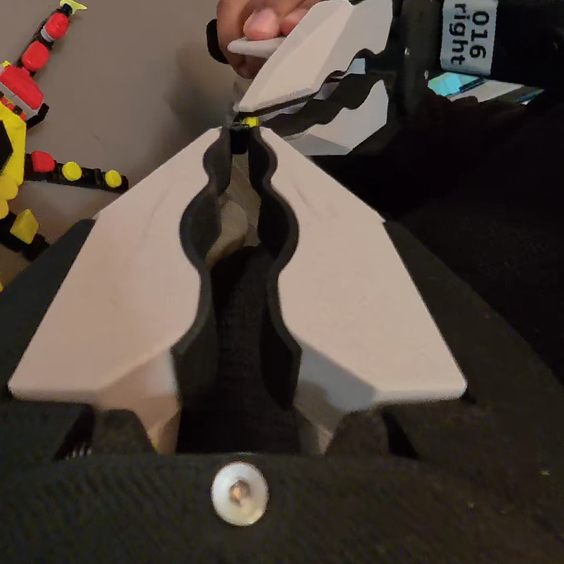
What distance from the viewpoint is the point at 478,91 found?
2703mm

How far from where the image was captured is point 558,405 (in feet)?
0.234

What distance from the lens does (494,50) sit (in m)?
0.226

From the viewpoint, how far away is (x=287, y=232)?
0.318ft

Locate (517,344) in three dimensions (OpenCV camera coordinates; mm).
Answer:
(35, 8, 79)

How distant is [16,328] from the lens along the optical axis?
73 mm

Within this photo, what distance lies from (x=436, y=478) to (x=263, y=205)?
0.208 ft

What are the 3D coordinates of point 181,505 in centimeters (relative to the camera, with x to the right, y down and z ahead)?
(-1.1, 2.2, 5.5)

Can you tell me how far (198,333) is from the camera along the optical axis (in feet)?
0.246

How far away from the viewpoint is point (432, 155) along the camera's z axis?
1.277 feet

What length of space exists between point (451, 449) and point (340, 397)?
15 mm

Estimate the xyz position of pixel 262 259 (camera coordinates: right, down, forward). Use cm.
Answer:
(-1.3, -1.6, 28.0)

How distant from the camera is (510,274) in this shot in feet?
0.785

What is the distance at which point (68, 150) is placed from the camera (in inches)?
7.57
